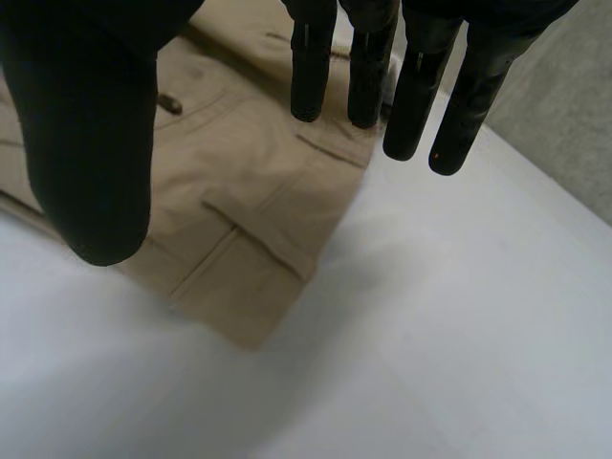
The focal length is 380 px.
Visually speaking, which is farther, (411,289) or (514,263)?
(514,263)

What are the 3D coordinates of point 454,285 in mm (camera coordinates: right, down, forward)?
(97, 38, 241)

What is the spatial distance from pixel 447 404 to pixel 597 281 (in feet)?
0.904

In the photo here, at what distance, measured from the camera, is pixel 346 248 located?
225mm

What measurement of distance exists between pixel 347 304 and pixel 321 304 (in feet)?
0.050

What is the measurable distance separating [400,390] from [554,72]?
58.6 cm

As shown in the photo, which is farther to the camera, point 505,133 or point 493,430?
point 505,133

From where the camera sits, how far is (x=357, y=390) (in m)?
0.164

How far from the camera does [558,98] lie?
0.552m

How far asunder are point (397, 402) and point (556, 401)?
0.344 feet

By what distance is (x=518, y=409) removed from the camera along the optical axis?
188 millimetres

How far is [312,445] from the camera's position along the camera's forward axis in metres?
0.140

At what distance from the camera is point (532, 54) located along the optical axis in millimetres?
566

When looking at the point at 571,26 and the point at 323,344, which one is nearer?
the point at 323,344

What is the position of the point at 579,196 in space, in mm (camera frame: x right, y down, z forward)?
(411, -44, 553)

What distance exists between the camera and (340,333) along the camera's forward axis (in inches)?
7.13

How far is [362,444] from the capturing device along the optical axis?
147mm

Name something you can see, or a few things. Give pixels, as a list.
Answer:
- shorts (238,209)
